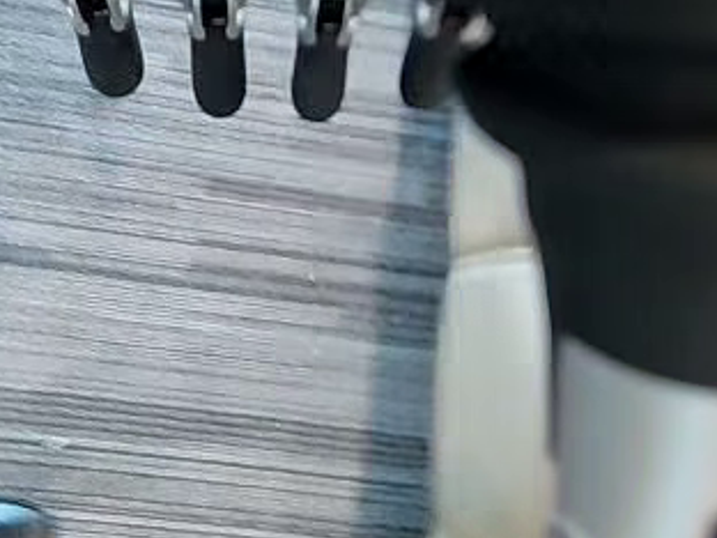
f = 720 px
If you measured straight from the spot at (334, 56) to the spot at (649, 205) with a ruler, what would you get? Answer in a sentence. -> The 3D distance between the spot at (334, 56) and the spot at (649, 205) comes to 127 millimetres.
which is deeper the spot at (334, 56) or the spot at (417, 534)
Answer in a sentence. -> Looking at the spot at (334, 56) and the spot at (417, 534), the one further back is the spot at (417, 534).
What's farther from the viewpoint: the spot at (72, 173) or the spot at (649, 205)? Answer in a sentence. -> Checking the spot at (72, 173) against the spot at (649, 205), the farther from the camera turns out to be the spot at (72, 173).
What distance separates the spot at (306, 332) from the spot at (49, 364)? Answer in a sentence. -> Taking depth into account, the spot at (306, 332) and the spot at (49, 364) are 199 millimetres apart.
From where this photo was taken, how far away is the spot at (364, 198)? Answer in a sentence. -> In camera coordinates, the spot at (364, 198) has a depth of 600 millimetres.
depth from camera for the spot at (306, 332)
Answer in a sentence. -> In this image, the depth of the spot at (306, 332) is roughly 584 millimetres.
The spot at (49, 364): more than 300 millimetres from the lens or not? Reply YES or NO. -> YES.
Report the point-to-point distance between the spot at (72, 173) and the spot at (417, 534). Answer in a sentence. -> The actual distance between the spot at (72, 173) and the spot at (417, 534) is close to 395 millimetres.
